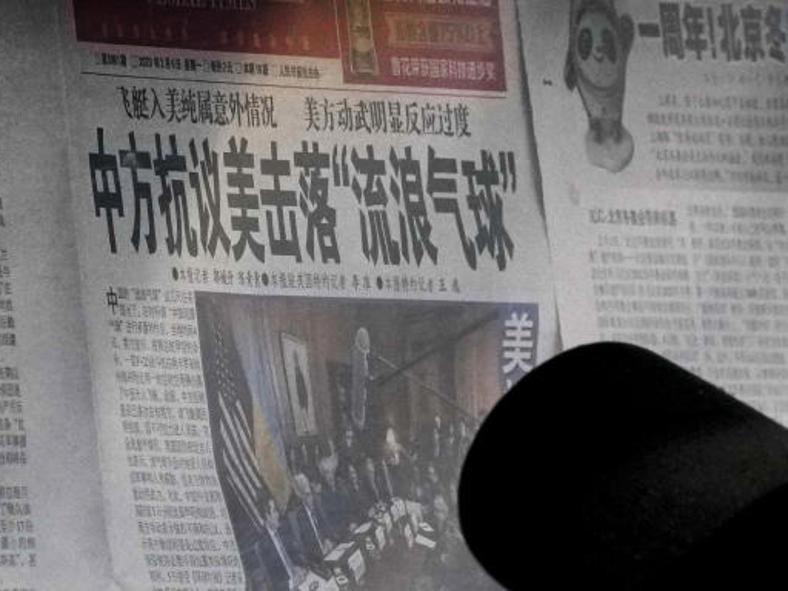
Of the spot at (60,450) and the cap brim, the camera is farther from the spot at (60,450).
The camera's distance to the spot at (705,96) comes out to 44.8 inches.
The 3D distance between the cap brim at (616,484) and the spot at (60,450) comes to 12.4 inches.
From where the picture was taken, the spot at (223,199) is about 42.1 inches away.
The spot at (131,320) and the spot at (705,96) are 8.7 inches apart.
